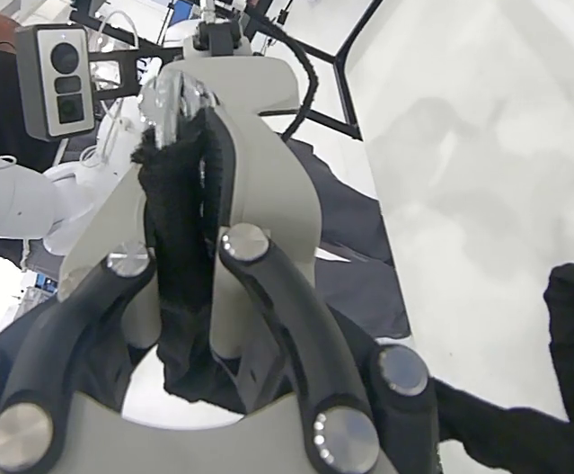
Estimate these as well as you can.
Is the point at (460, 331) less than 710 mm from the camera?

yes

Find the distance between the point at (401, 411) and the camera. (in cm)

approximately 7.3 cm

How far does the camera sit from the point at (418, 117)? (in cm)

approximately 49.4 cm

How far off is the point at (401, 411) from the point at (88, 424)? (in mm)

approximately 46 mm

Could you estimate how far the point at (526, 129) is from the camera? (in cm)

approximately 35.9 cm

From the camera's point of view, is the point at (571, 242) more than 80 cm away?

no

